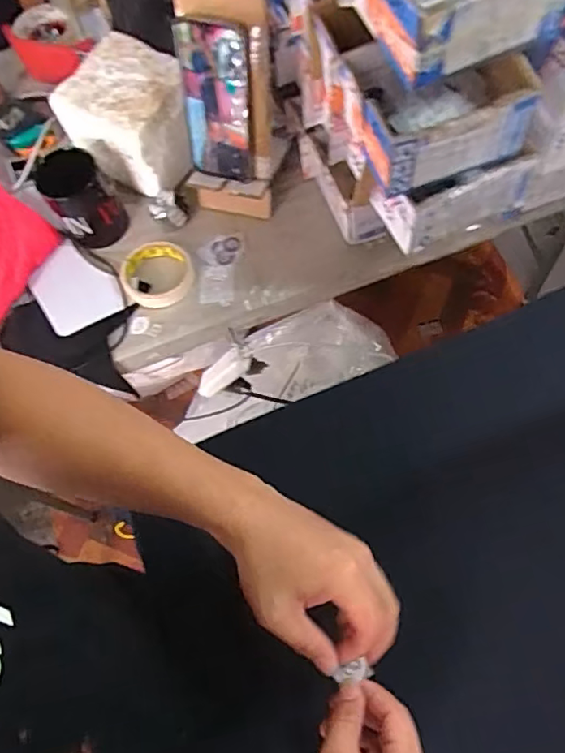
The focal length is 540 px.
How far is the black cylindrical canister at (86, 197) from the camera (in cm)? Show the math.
Endpoints: (50, 152), (111, 246)
Real size ≈ 14.6 cm
Size in pixels = √((111 - 50)² + (246 - 152)²) = 112 px
Depth = focal length × real size / size in pixels = 540 × 14.6 / 112 = 70.4 cm
